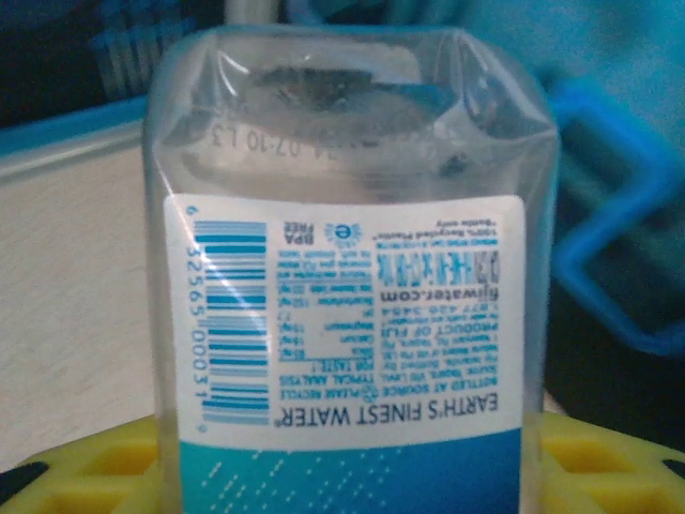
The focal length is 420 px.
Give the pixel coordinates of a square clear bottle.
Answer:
[353,268]

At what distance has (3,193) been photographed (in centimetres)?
48.8

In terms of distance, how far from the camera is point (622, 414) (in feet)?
1.471

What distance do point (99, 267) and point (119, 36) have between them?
0.312 meters

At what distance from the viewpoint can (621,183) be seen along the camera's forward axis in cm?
35.4

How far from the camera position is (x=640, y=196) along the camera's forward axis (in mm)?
347

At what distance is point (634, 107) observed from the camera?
0.324m

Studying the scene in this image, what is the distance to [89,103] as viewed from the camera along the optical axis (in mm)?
587

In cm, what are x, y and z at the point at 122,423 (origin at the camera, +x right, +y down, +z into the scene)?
(-21.0, 15.4, 39.4)

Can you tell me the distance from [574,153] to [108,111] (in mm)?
613

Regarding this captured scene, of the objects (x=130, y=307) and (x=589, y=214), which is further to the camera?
(x=130, y=307)

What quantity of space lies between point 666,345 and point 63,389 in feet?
1.862

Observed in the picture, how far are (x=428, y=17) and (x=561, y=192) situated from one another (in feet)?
0.726

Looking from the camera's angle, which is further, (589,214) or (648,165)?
(589,214)

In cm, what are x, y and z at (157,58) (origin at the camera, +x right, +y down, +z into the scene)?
(-27.0, -29.4, 60.2)

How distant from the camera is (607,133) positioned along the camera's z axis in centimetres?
34.6

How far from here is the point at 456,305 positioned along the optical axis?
5.9 centimetres

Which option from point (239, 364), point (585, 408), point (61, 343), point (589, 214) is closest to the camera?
point (239, 364)
